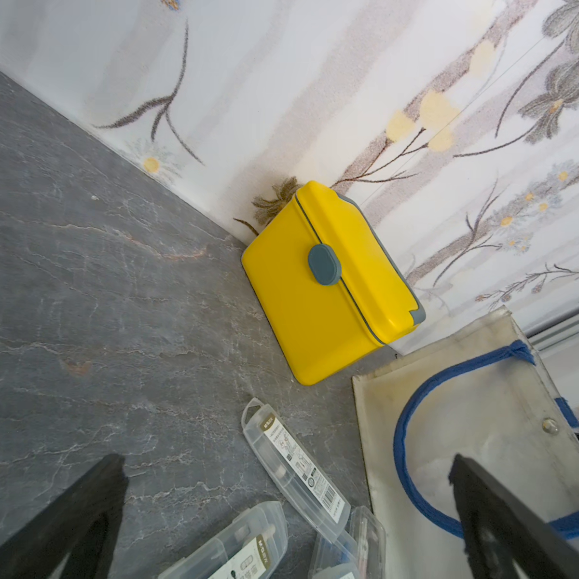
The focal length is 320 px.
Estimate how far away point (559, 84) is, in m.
0.436
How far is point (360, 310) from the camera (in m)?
0.355
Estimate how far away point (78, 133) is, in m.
0.370
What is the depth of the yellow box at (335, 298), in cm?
37.1
